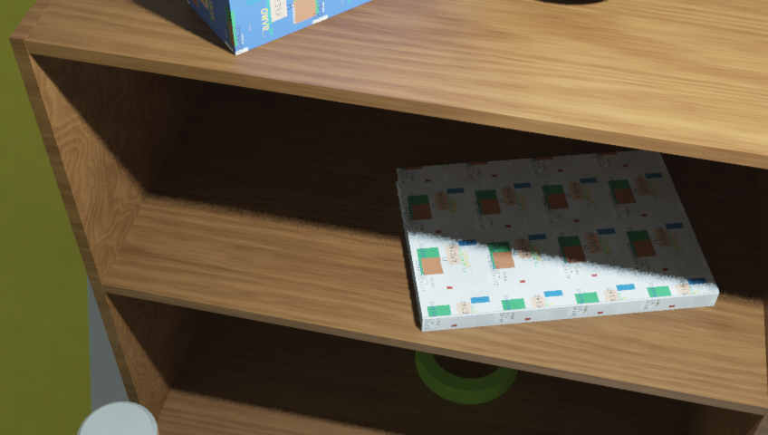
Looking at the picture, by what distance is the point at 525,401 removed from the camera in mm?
975

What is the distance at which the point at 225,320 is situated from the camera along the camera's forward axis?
103.4cm

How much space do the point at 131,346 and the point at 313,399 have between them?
201 millimetres

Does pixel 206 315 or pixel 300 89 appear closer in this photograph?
pixel 300 89

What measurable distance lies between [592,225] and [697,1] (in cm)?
22.0

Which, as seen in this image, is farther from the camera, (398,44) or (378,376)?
(378,376)

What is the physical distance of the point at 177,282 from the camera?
770mm

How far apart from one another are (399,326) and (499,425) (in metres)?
0.261

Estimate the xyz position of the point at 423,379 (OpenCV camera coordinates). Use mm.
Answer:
(39, 159, 986)

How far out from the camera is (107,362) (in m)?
1.009

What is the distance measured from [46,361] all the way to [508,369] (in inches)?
49.33

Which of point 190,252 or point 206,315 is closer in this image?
point 190,252

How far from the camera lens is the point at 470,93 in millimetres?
566

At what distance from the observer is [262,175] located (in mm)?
847

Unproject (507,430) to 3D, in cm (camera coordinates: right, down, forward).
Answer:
(11.8, 20.3, 95.4)

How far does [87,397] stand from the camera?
189.4cm

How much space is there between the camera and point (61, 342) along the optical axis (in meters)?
1.976
